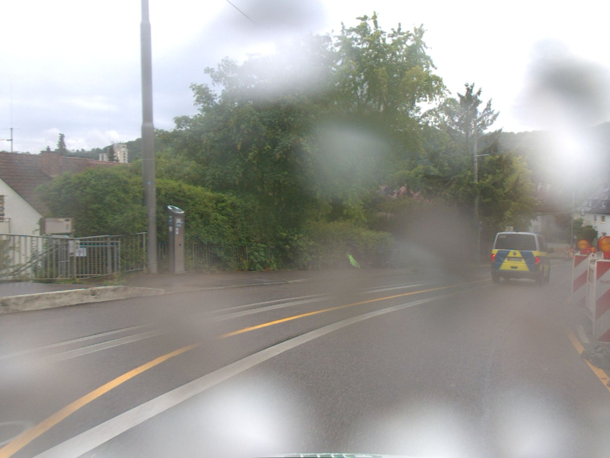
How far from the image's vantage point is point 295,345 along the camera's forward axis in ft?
26.5

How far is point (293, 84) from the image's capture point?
72.8 ft

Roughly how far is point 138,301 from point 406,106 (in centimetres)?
2861

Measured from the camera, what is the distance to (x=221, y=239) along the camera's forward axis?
19523 mm

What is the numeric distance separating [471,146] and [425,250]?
1611cm

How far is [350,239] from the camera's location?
2812 cm

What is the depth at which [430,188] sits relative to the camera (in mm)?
52152

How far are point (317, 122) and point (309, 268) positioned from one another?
545 centimetres

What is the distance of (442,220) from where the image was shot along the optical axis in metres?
40.1

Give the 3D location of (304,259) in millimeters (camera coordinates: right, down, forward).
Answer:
(-9, 1124, 23935)

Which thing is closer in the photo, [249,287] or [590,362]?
[590,362]

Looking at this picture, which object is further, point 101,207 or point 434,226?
point 434,226

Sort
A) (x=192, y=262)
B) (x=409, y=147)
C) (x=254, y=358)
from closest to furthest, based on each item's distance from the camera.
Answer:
(x=254, y=358), (x=192, y=262), (x=409, y=147)

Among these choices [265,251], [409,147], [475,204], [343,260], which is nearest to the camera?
[265,251]

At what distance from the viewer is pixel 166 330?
28.1 ft

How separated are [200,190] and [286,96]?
4794 millimetres

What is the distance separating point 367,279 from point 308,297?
797 centimetres

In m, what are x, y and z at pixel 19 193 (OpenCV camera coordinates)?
(-16.14, -1.89, 34.71)

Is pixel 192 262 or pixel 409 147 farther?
pixel 409 147

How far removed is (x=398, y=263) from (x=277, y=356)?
1019 inches

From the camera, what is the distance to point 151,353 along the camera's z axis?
7.18m

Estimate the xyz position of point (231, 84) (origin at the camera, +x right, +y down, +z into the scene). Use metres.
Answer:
(-2.80, -5.21, 23.32)

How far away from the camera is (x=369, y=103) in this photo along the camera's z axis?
3927 cm
